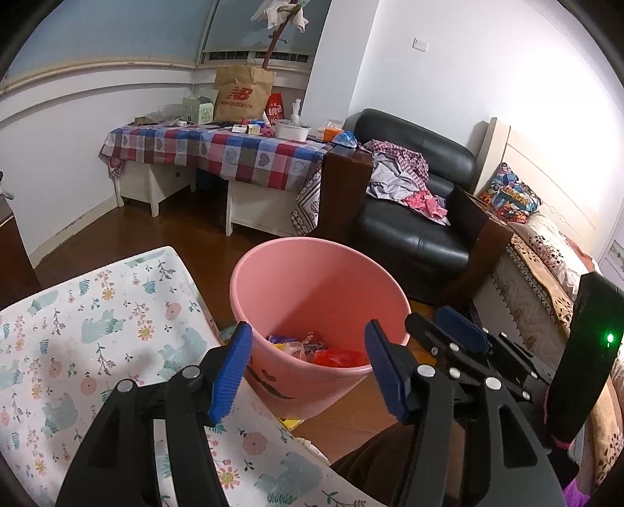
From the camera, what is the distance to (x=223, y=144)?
0.881m

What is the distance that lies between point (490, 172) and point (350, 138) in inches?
37.68

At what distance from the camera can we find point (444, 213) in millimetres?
1065

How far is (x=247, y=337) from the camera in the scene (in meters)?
0.112

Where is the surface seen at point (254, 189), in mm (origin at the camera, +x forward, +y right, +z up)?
(1031, -254, 343)

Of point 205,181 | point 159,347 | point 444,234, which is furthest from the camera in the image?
point 205,181

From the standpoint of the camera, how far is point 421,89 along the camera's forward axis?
3.610 ft

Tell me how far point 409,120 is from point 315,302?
1430mm

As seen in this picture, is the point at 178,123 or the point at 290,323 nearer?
the point at 290,323

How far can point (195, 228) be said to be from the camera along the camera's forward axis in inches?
47.24

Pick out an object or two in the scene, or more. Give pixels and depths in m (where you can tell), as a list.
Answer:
- black armchair (421,218): 1.004 m
- pink bin (312,289): 0.413 m
- bed (546,265)
- checked table (218,152): 0.901 m
- flowered cloth (98,343)

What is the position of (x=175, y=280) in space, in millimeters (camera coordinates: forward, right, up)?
(269, -170, -20)

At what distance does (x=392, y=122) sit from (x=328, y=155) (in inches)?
26.61

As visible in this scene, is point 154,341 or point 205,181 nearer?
point 154,341

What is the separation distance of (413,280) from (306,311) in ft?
2.467

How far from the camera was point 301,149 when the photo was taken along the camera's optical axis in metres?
0.872

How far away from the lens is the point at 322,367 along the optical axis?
19.6cm

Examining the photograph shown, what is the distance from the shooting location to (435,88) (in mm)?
1069
